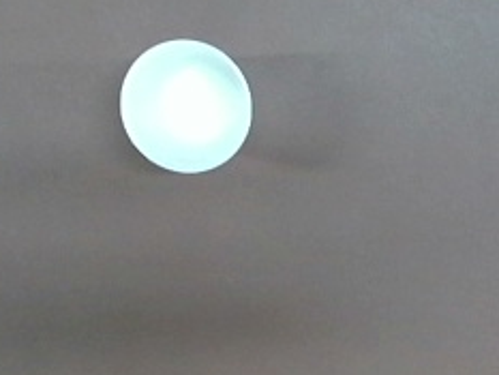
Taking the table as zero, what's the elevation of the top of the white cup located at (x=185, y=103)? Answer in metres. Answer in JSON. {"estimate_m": 0.083}
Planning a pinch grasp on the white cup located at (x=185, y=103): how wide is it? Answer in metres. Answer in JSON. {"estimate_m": 0.073}
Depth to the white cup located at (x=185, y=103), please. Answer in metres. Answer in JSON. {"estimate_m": 0.479}
